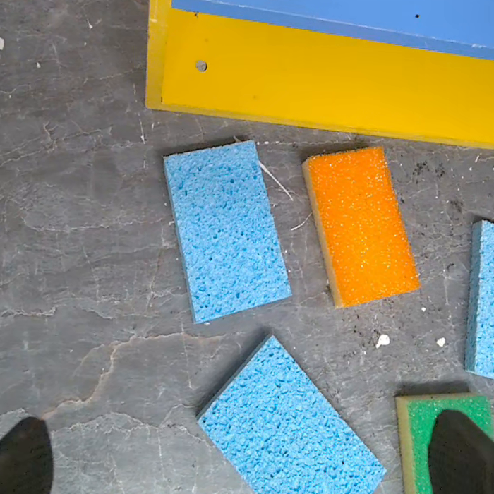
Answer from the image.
### Should the scourer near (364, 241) be moved right or left so that it lands in the horizontal middle of the photo?
Left

### Hey, can you tell me if the scourer is narrower than 6 inches? Yes or no?
Yes

